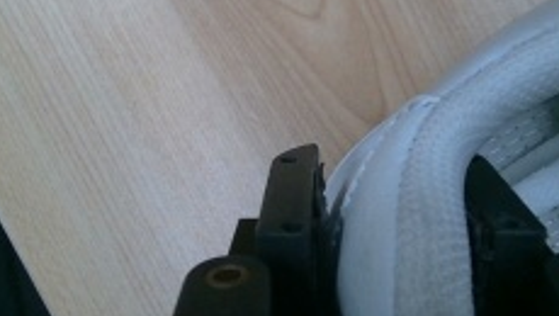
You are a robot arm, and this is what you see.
depth of point (431, 161)
[cm] Just the number.
Answer: 7.5
Depth to point (370, 229), please. [cm] Just the number.
Answer: 7.4
How far into the scene is point (501, 113), counting from the camera (cm)? Just the number.
Answer: 7.6
Looking at this photo, what's the depth of point (27, 35) (cm)? Just the number.
Answer: 17.1
How far is point (370, 229) from point (23, 244) (cm)? Just the number.
Answer: 13.6
What depth would a depth sensor at the camera report for point (246, 79) (cm)? Just the number.
Answer: 15.9
For this photo, is point (351, 224) or point (23, 244) closer to the camera?
Answer: point (351, 224)
